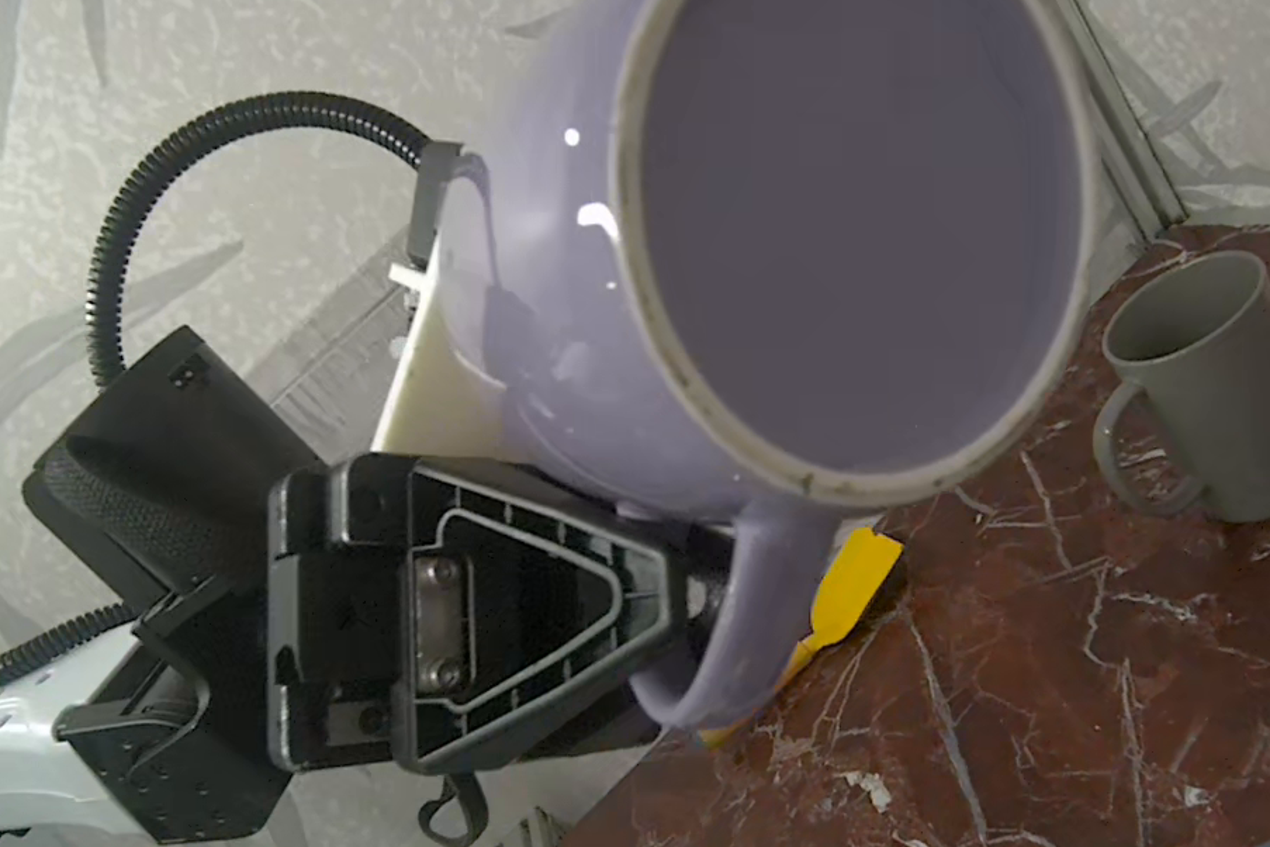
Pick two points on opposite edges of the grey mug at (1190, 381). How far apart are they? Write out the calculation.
Real size ≈ 13.4 cm
Edges: (1141, 289), (1264, 520)
Size in pixels = sqrt((1264 - 1141)^2 + (520 - 289)^2) = 262 px
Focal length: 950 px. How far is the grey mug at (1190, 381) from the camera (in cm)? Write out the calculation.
Distance = focal length * real size / size in pixels = 950 * 13.4 / 262 = 48.6 cm
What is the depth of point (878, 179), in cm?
12.2
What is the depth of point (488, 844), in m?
0.848
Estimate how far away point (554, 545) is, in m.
0.195
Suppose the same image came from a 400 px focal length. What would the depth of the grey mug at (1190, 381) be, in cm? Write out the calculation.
Distance = focal length * real size / size in pixels = 400 * 13.4 / 262 = 20.5 cm
